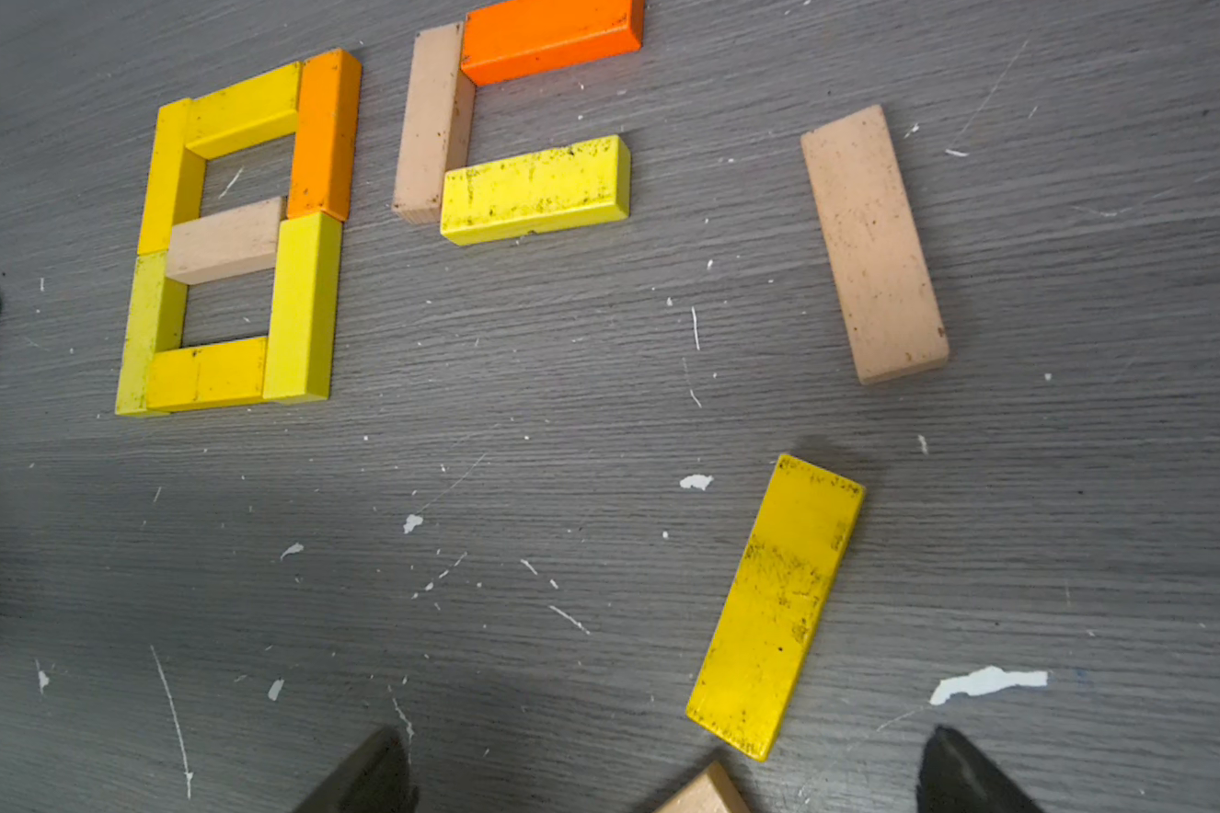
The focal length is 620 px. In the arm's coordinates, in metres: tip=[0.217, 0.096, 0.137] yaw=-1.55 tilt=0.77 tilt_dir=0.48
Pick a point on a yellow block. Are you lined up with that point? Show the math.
Yellow block: at (809, 509)
Going straight down, the gripper lands at: (830, 641)
Error right in the picture ~ -0.002 m
Error up in the picture ~ 0.041 m
Picture right, in the arm's axes = (cos(yaw), sin(yaw)) = (cos(-1.55), sin(-1.55)) = (0.021, -1.000)
Picture up, in the arm's axes = (-sin(yaw), cos(yaw)) = (1.000, 0.021)
Move = error right * picture right + error up * picture up = -0.002 * (0.021, -1.000) + 0.041 * (1.000, 0.021) = (0.041, 0.003) m
Target = tip + move = (0.217, 0.096) + (0.041, 0.003) = (0.258, 0.099) m
Distance to move = sqrt(0.041**2 + 0.003**2) = 0.041 m
Lined up (within 0.02 m)? 0.041 >= 0.02, so no
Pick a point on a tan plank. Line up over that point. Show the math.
Tan plank: at (894, 325)
Going straight down, the gripper lands at: (830, 641)
Error right in the picture ~ 0.029 m
Error up in the picture ~ 0.097 m
Picture right, in the arm's axes = (cos(yaw), sin(yaw)) = (cos(-1.55), sin(-1.55)) = (0.021, -1.000)
Picture up, in the arm's axes = (-sin(yaw), cos(yaw)) = (1.000, 0.021)
Move = error right * picture right + error up * picture up = 0.029 * (0.021, -1.000) + 0.097 * (1.000, 0.021) = (0.098, -0.027) m
Target = tip + move = (0.217, 0.096) + (0.098, -0.027) = (0.315, 0.069) m
Distance to move = sqrt(0.098**2 + (-0.027)**2) = 0.102 m
Lined up before moving (within 0.02 m)? 0.102 >= 0.02, so no
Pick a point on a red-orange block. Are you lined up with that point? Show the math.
Red-orange block: at (581, 22)
Going straight down, the gripper lands at: (830, 641)
Error right in the picture ~ -0.093 m
Error up in the picture ~ 0.241 m
Picture right, in the arm's axes = (cos(yaw), sin(yaw)) = (cos(-1.55), sin(-1.55)) = (0.021, -1.000)
Picture up, in the arm's axes = (-sin(yaw), cos(yaw)) = (1.000, 0.021)
Move = error right * picture right + error up * picture up = -0.093 * (0.021, -1.000) + 0.241 * (1.000, 0.021) = (0.239, 0.098) m
Target = tip + move = (0.217, 0.096) + (0.239, 0.098) = (0.456, 0.194) m
Distance to move = sqrt(0.239**2 + 0.098**2) = 0.258 m
Lined up (within 0.02 m)? 0.258 >= 0.02, so no
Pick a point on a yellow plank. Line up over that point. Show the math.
Yellow plank: at (305, 279)
Going straight down, the gripper lands at: (830, 641)
Error right in the picture ~ -0.254 m
Error up in the picture ~ 0.153 m
Picture right, in the arm's axes = (cos(yaw), sin(yaw)) = (cos(-1.55), sin(-1.55)) = (0.021, -1.000)
Picture up, in the arm's axes = (-sin(yaw), cos(yaw)) = (1.000, 0.021)
Move = error right * picture right + error up * picture up = -0.254 * (0.021, -1.000) + 0.153 * (1.000, 0.021) = (0.148, 0.257) m
Target = tip + move = (0.217, 0.096) + (0.148, 0.257) = (0.365, 0.353) m
Distance to move = sqrt(0.148**2 + 0.257**2) = 0.297 m
Lined up before moving (within 0.02 m)? 0.297 >= 0.02, so no
